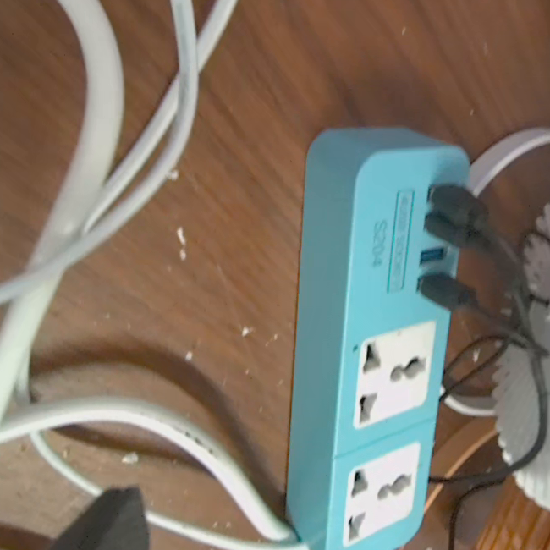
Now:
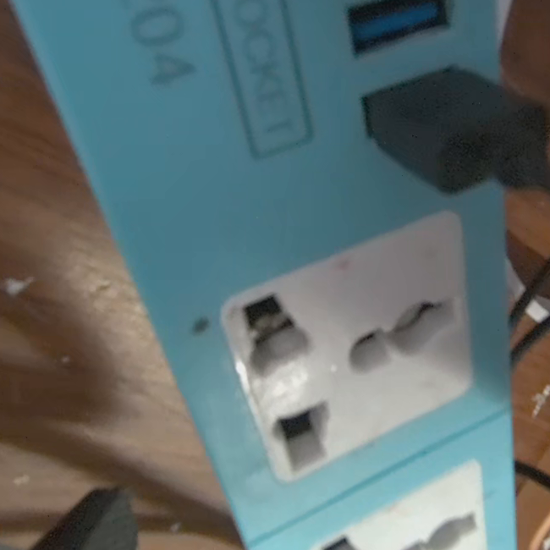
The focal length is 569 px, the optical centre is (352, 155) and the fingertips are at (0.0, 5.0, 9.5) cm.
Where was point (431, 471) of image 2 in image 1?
[402, 442]
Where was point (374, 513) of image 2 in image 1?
[378, 458]
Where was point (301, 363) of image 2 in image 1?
[375, 372]
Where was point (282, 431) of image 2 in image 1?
[361, 402]
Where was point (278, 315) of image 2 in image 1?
[373, 351]
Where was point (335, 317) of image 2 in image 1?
[390, 356]
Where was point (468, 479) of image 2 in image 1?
[413, 452]
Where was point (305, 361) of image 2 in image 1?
[376, 372]
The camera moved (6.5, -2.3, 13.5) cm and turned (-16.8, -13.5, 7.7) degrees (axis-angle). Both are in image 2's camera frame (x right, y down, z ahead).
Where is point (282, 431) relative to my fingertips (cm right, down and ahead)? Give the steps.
Same point in image 1: (361, 402)
Lens distortion: small, but non-square pixels can throw off triangulation
Estimated depth: about 8.6 cm
Right of the camera: about -1.1 cm
Down from the camera: about 3.9 cm
Offset = (right, down, depth) - fingertips = (-1.1, 3.9, 8.6) - (0.0, 5.0, 9.5) = (-1.1, -1.1, -0.9) cm
Is that point where the fingertips would close? maybe
